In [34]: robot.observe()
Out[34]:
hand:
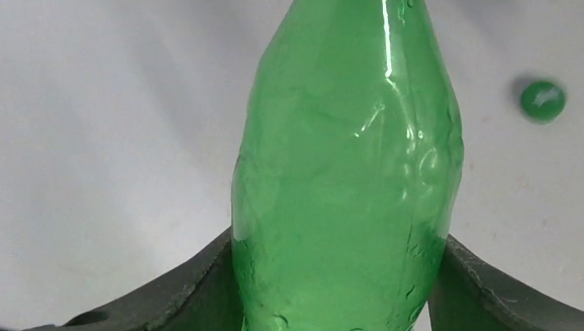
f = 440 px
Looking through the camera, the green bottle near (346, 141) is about 8.2 cm away.
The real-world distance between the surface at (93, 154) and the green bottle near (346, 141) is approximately 31.8 cm.
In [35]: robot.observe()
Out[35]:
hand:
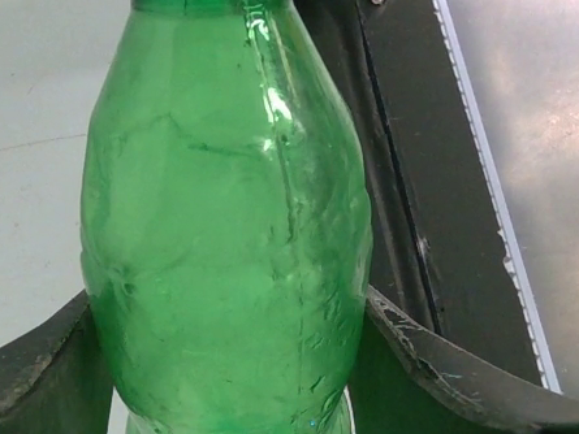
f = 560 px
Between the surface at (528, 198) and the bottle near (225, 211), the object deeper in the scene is the surface at (528, 198).
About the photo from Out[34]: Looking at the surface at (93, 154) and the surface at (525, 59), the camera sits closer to the surface at (525, 59).
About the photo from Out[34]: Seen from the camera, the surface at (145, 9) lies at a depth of 38.0 cm.
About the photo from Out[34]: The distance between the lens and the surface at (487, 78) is 31.0 cm.
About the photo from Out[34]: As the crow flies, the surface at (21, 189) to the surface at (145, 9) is 17.2 cm.
